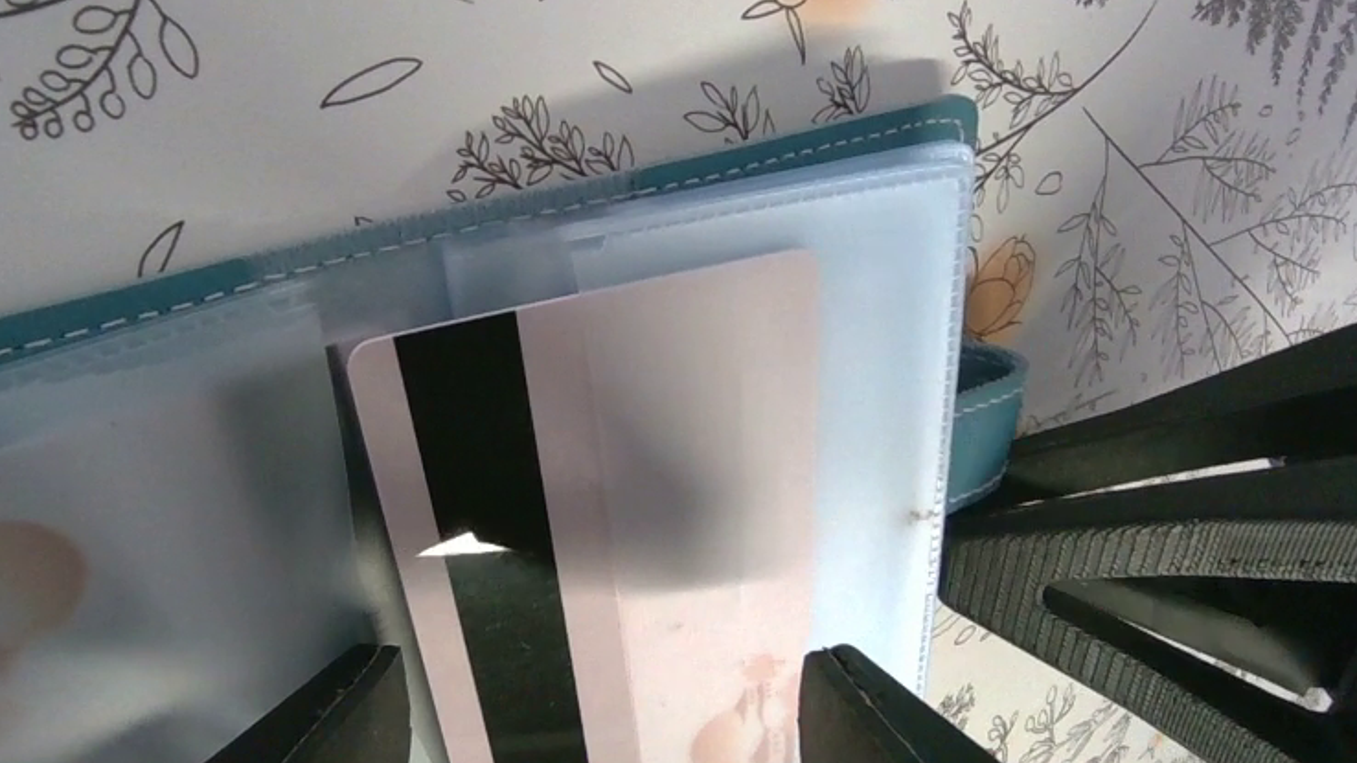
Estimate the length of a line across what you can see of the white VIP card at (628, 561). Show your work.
Physical span ≈ 5.4 cm
Edges: (410, 610), (813, 521)
Span in the image = sqrt((813 - 410)^2 + (610 - 521)^2) = 413 px
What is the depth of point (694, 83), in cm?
9.7
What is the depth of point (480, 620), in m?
0.09
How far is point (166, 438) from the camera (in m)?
0.07
